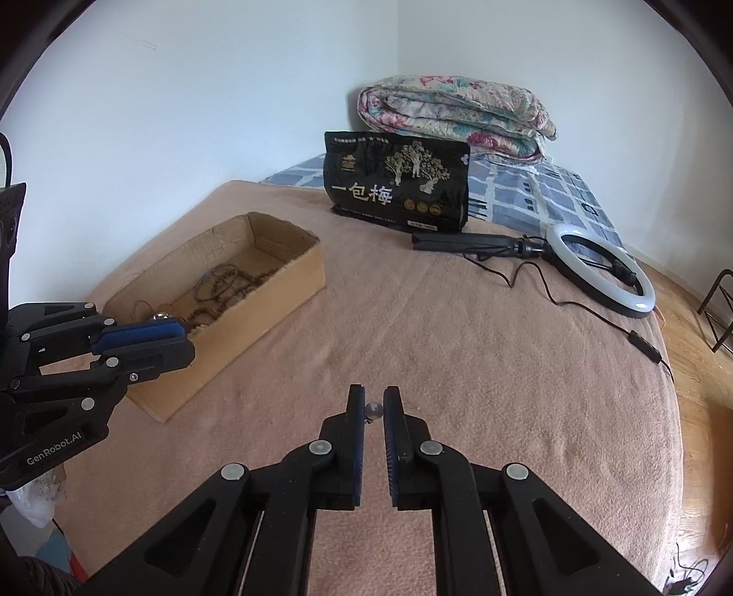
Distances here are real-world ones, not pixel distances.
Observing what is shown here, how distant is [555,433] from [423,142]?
374 mm

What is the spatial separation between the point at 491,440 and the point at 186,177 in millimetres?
726

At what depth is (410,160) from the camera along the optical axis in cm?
34.9

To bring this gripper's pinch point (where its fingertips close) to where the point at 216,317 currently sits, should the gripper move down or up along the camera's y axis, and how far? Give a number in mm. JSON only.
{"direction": "up", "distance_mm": 38}

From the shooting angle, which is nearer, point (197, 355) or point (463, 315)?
point (197, 355)

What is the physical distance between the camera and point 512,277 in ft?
1.149

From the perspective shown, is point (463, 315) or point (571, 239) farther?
point (571, 239)

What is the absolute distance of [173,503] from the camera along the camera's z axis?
15.6cm

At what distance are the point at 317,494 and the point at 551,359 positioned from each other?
0.284 metres

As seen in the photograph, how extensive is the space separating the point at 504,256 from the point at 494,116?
72.6 centimetres

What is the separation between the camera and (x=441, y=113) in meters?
0.796

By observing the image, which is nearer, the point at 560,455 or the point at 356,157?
the point at 560,455

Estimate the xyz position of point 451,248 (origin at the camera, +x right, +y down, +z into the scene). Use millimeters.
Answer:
(116, -99, 378)

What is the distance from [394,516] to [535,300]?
0.299 m

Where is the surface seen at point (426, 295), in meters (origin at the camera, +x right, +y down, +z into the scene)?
(0.067, -0.027, 0.325)

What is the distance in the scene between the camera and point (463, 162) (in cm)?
31.9

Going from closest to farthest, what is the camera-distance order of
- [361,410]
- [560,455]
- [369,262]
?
1. [361,410]
2. [560,455]
3. [369,262]

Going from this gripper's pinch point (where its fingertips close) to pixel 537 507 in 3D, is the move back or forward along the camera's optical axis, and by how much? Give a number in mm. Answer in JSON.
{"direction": "back", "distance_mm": 77}

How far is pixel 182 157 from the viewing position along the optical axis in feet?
1.479

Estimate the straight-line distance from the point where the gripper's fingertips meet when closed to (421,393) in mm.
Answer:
120

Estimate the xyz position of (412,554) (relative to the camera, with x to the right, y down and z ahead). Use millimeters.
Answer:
(30, 164, 144)

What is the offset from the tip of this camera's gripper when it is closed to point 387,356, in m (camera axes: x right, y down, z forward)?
(0.017, 0.000, 0.135)

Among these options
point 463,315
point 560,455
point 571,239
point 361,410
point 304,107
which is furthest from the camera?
point 304,107

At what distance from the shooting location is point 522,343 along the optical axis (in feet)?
0.897

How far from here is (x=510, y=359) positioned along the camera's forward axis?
0.259 m

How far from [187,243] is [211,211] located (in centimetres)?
25.5

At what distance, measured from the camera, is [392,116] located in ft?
2.809
